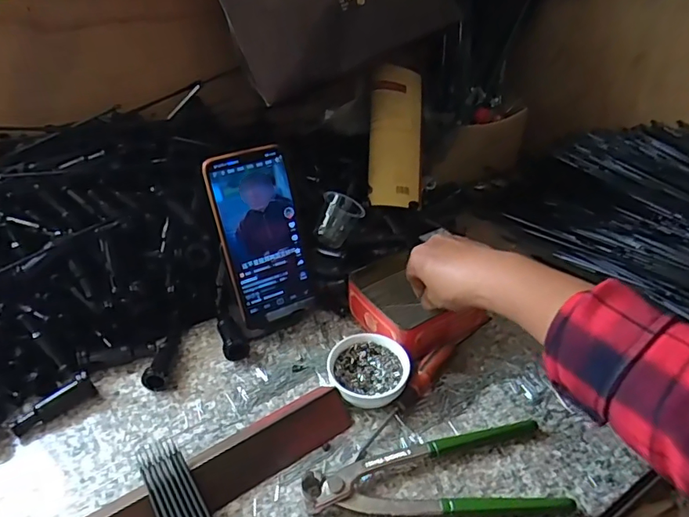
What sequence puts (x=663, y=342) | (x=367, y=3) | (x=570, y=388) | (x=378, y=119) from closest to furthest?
(x=663, y=342), (x=570, y=388), (x=367, y=3), (x=378, y=119)

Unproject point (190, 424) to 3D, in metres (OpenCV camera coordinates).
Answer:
(-0.132, 0.142, 0.436)

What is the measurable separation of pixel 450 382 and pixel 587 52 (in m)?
0.587

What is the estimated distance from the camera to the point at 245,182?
466 millimetres

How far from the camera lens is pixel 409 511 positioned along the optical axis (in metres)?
0.369

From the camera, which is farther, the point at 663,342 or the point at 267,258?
the point at 267,258

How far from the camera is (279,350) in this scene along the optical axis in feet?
1.651

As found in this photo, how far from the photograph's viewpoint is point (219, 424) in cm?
43.7

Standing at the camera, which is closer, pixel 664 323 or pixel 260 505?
pixel 664 323

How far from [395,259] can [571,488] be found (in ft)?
0.899

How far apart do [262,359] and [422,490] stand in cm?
19.3

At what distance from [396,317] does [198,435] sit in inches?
8.78

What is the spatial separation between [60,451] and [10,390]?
77mm

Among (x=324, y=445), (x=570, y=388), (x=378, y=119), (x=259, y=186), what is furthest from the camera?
(x=378, y=119)

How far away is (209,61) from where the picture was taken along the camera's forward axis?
69.2 cm

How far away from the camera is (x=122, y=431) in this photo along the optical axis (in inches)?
17.00

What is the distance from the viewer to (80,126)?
56.1 cm

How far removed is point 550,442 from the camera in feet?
1.376

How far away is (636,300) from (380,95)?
487 millimetres

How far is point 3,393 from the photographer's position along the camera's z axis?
0.440 m

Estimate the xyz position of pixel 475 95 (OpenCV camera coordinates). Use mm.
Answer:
(192, -238, 733)

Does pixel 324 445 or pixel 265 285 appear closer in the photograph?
pixel 324 445

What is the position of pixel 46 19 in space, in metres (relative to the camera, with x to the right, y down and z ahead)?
(-0.320, -0.257, 0.551)
